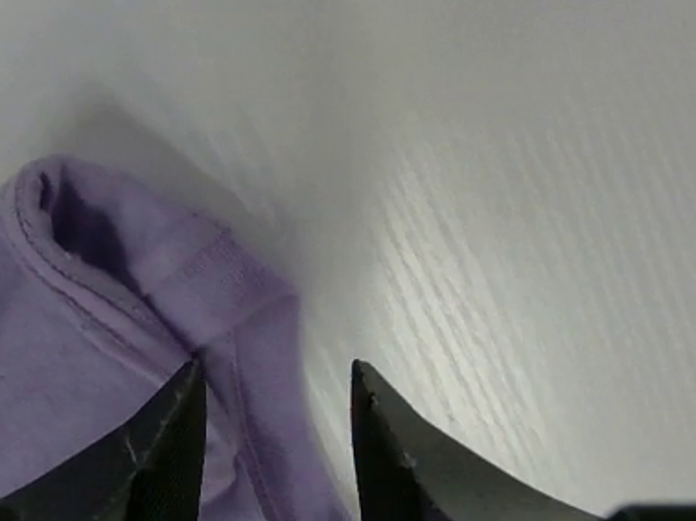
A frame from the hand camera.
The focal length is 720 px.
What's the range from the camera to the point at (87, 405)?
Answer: 17.4 centimeters.
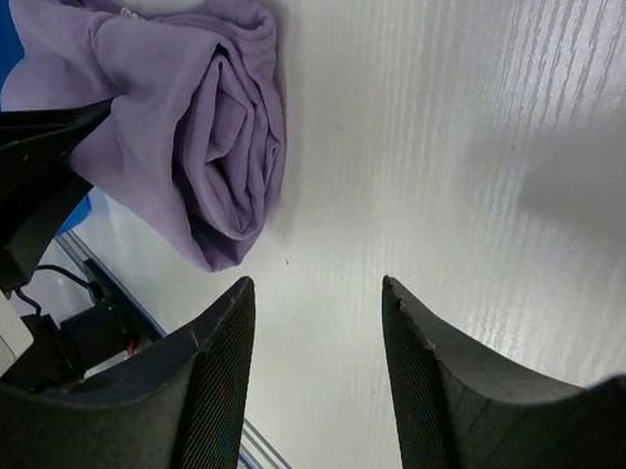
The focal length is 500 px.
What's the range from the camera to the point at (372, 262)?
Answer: 22.0 centimeters.
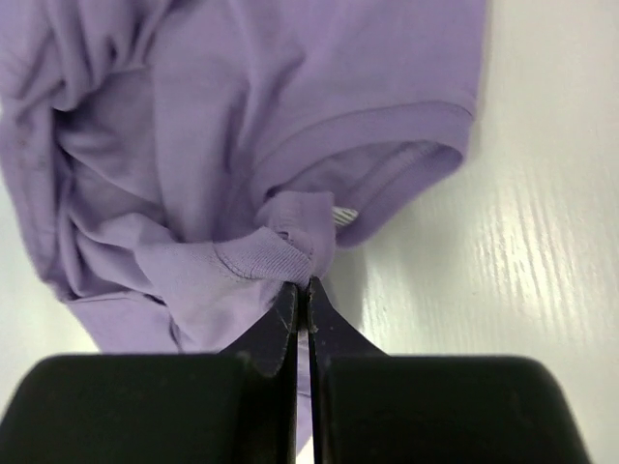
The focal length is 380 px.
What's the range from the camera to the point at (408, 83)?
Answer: 18.1 centimeters.
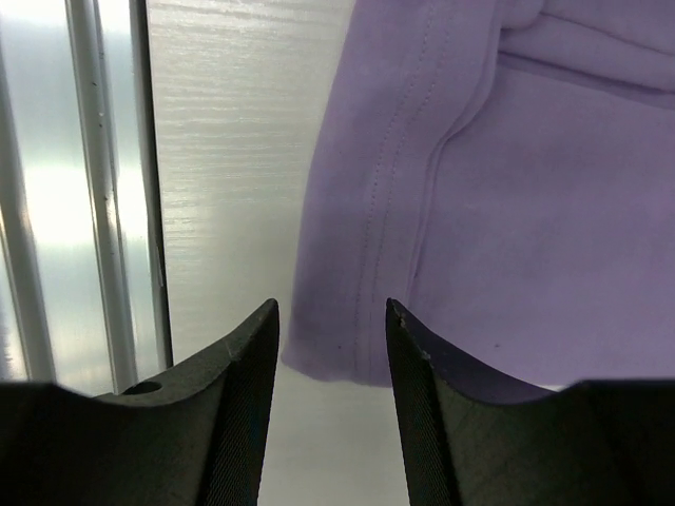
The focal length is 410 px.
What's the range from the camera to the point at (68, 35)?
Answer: 13.0 centimeters.
